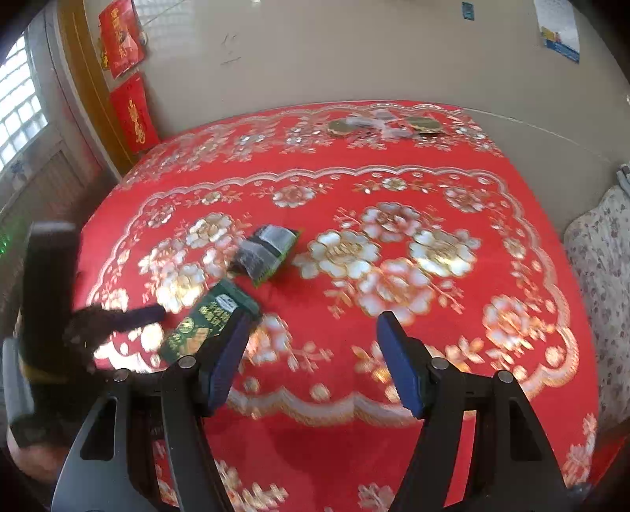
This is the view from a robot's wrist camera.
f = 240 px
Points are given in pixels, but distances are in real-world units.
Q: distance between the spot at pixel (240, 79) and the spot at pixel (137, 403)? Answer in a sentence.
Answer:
The real-world distance between the spot at pixel (240, 79) and the spot at pixel (137, 403) is approximately 631 millimeters.
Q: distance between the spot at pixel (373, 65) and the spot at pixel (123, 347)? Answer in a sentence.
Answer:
The real-world distance between the spot at pixel (373, 65) and the spot at pixel (123, 347) is approximately 644 millimeters.
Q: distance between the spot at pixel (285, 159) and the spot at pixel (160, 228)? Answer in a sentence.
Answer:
The real-world distance between the spot at pixel (285, 159) and the spot at pixel (160, 228) is approximately 202 millimeters.
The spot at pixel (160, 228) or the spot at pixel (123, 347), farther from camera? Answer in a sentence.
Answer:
Comparing the spot at pixel (123, 347) and the spot at pixel (160, 228), the more distant object is the spot at pixel (160, 228).
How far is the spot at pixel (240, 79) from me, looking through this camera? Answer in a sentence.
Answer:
The spot at pixel (240, 79) is at a depth of 451 millimeters.
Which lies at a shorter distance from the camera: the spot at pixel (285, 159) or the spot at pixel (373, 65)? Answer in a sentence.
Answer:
For the spot at pixel (285, 159) versus the spot at pixel (373, 65), closer to the camera is the spot at pixel (285, 159).
